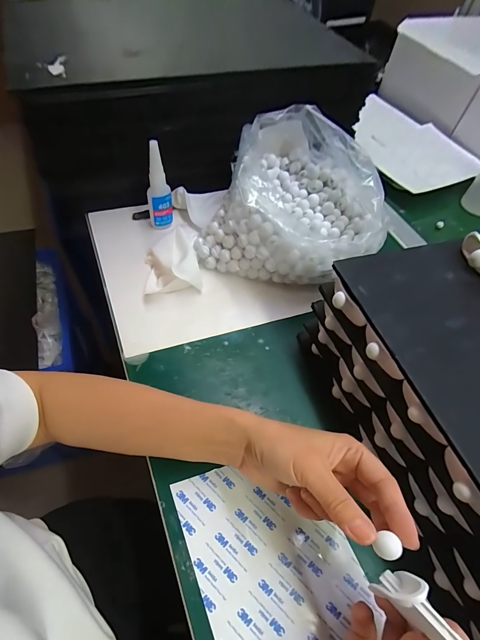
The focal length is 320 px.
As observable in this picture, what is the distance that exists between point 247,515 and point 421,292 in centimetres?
25.8

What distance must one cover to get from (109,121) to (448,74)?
2.832 feet

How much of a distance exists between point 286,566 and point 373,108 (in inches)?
31.85

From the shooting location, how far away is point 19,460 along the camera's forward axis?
30.44 inches

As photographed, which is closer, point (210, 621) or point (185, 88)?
point (210, 621)

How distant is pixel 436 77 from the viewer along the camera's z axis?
96.7cm

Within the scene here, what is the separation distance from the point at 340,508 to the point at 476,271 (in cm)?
26.8

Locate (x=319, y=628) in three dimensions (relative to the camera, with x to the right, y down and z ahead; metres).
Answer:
(0.064, 0.246, 0.208)

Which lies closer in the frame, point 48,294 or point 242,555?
point 242,555

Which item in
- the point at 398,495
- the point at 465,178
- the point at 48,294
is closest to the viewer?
the point at 398,495

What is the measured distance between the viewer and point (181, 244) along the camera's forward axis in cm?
46.8

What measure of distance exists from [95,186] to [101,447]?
37.0 cm

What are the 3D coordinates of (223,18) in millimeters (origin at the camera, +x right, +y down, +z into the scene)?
(-43, -548, 765)

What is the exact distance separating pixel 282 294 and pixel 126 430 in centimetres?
28.6

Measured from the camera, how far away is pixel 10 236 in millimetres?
874

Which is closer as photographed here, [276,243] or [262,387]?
[262,387]

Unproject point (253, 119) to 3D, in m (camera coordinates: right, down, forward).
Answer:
(0.013, -0.267, 0.538)

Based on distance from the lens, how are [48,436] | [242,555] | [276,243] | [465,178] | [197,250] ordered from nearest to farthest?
[242,555] → [48,436] → [276,243] → [197,250] → [465,178]

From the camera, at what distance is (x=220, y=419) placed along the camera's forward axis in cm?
25.0

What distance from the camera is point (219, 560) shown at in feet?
0.760

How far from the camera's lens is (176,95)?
48.5 centimetres

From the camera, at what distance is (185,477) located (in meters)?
0.274

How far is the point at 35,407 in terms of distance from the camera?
0.837ft
